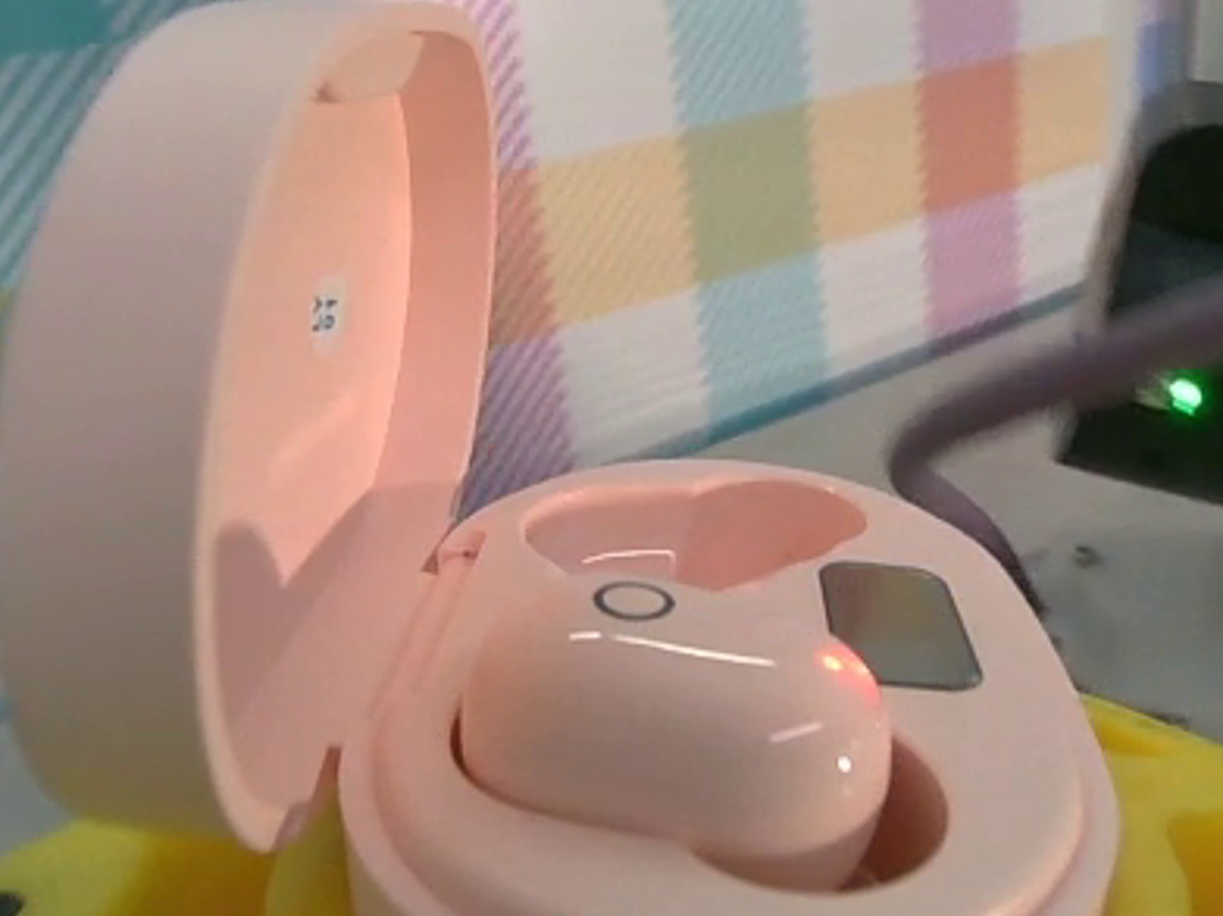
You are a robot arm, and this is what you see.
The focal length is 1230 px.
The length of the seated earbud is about 2.1 cm.
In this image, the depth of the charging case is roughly 7.6 cm.
